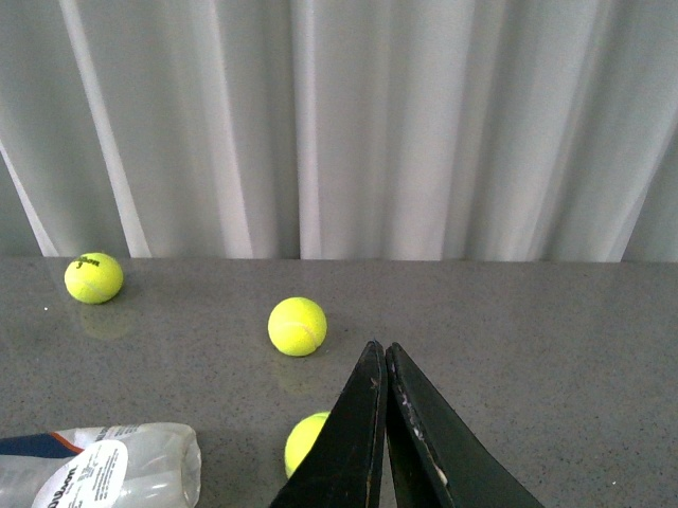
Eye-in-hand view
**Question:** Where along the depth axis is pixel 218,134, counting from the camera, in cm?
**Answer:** It's roughly 59.3 cm from the lens.

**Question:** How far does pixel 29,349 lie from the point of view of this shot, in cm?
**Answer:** Maybe 50.4 cm.

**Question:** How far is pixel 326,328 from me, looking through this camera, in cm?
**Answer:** Approximately 50.1 cm.

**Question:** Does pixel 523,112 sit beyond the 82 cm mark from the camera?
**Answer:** nope

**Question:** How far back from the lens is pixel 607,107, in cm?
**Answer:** That's 60.1 cm.

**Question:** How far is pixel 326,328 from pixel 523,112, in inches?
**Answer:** Best guess: 16.0 in.

